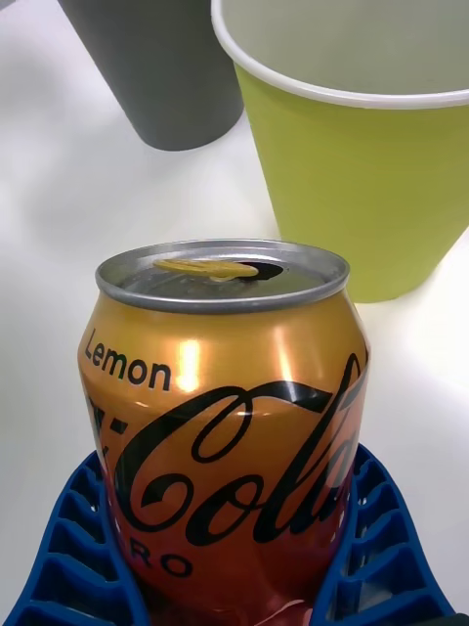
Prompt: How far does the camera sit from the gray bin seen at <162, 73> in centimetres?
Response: 40.4

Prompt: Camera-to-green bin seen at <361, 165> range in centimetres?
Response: 19.3

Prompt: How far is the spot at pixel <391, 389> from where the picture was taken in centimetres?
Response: 32.9

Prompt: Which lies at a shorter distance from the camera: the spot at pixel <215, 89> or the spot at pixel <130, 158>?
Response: spot at pixel <215, 89>

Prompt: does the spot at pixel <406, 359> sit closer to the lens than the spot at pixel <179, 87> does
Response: yes

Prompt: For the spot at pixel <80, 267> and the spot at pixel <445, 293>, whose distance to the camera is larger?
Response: spot at pixel <80, 267>

